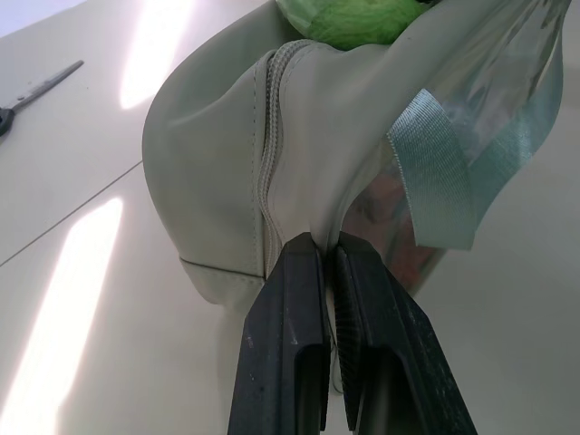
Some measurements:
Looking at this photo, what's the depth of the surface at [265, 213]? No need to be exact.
12 cm
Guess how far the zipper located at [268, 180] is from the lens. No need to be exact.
12 cm
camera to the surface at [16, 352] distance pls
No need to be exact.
21 cm
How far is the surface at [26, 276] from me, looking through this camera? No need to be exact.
25 cm
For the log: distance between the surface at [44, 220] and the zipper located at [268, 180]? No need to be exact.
25 cm
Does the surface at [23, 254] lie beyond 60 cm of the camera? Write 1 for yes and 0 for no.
0
